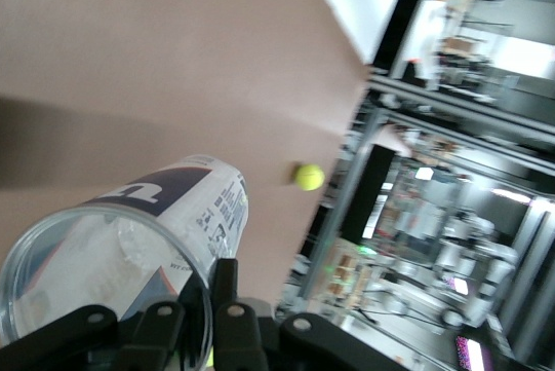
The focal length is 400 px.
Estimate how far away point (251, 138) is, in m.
0.718
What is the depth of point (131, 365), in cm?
8.7
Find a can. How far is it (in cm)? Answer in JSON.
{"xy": [123, 250], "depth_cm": 21.5}
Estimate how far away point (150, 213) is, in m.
0.143
